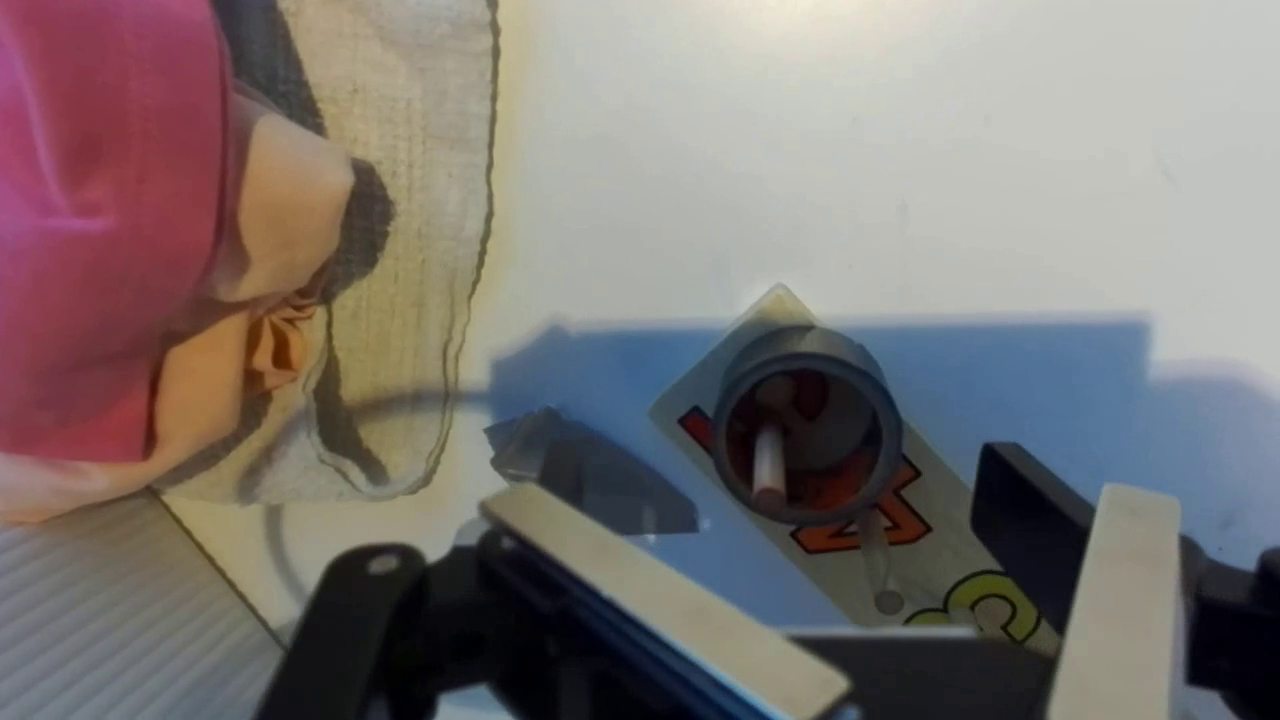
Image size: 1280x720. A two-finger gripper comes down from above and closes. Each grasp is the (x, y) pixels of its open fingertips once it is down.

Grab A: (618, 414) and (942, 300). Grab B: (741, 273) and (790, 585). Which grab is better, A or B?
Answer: B

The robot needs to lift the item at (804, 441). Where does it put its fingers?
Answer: [[793, 568], [810, 282]]

